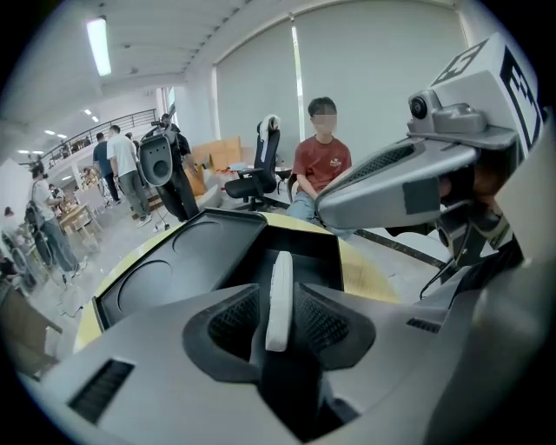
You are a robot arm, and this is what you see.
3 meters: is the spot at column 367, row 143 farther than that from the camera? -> No.
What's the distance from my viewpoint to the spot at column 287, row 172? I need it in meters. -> 1.859 meters.
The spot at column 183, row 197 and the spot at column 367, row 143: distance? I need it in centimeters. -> 221.4 centimeters.
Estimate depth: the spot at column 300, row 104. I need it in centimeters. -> 133.3 centimeters.
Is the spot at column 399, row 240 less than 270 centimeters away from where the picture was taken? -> Yes.
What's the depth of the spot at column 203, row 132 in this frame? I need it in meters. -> 2.491 meters.
